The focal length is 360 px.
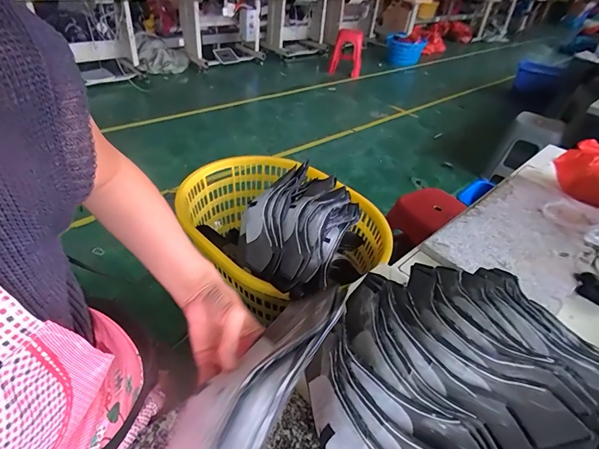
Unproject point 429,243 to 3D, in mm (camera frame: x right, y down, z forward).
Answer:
(317, 46, 872)

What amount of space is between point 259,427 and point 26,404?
0.527ft

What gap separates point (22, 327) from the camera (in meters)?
0.210

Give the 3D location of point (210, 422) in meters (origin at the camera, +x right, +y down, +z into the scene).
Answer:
(-0.073, 0.162, 0.293)

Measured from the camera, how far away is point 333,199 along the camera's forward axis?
852mm

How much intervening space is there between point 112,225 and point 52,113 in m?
0.229

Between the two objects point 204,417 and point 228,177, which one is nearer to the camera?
point 204,417

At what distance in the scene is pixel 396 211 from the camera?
61.22 inches

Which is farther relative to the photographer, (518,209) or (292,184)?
(518,209)

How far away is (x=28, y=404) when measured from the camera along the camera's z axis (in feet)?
0.743

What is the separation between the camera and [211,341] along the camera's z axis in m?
0.390

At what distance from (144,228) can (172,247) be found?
38mm

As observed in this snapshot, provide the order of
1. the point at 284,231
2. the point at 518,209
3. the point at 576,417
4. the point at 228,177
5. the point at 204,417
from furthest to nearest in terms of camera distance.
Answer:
the point at 228,177 → the point at 518,209 → the point at 284,231 → the point at 576,417 → the point at 204,417

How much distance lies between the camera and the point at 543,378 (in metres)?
0.407

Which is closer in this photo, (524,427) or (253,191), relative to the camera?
(524,427)

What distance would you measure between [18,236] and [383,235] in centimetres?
84.0

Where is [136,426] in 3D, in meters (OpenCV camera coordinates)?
(-0.209, 0.258, 0.459)

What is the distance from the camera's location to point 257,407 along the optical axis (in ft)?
0.978

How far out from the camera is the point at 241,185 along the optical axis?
4.013ft

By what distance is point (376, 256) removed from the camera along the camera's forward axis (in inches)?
39.22

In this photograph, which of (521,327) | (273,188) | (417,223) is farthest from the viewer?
(417,223)

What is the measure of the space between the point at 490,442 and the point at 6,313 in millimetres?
450

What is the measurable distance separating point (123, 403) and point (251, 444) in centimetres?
22.0
